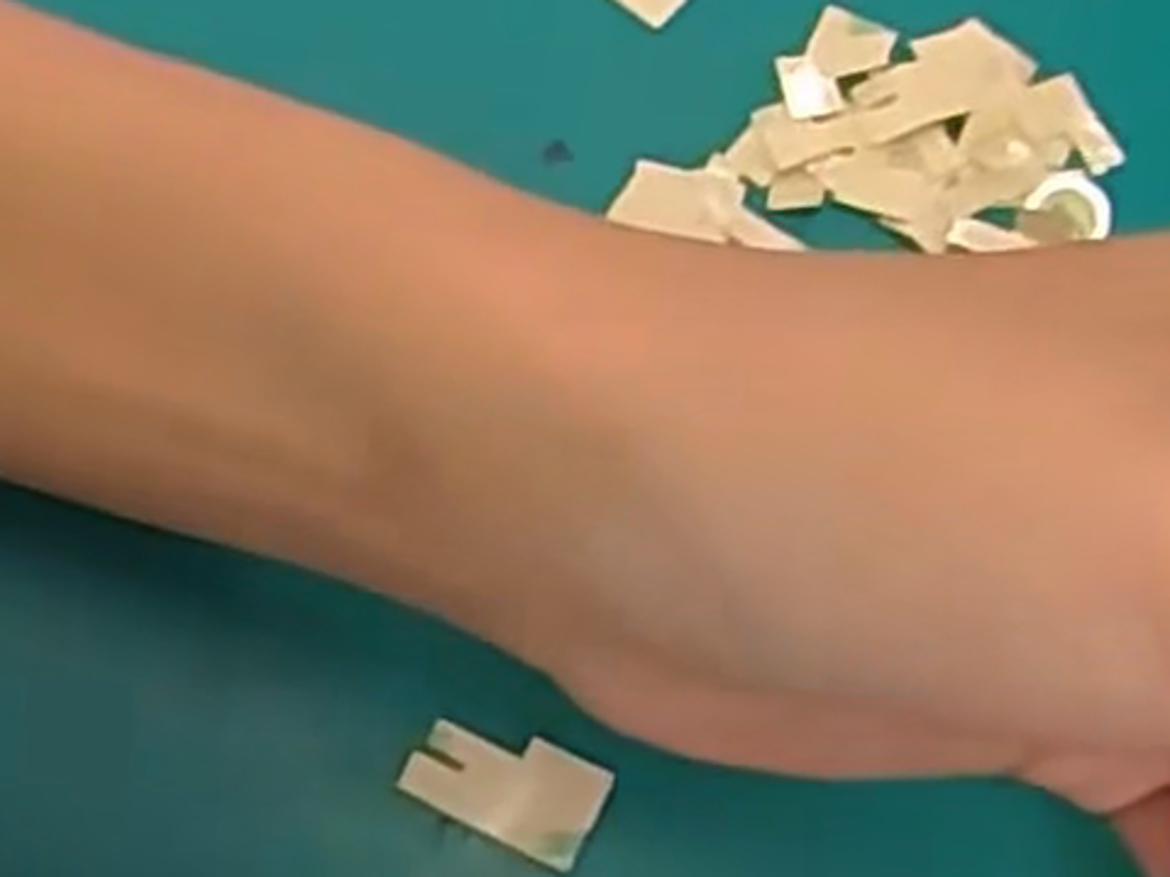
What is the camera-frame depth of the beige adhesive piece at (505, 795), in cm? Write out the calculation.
Edge pixels: (412, 749), (590, 836)
Actual size parallel to the image plane ≈ 2.8 cm
Size in the image = √((590 − 412)² + (836 − 749)²) = 198 px
Focal length ≈ 1830 px
Distance = focal length × actual size / size in the image = 1830 × 2.8 / 198 = 25.9 cm
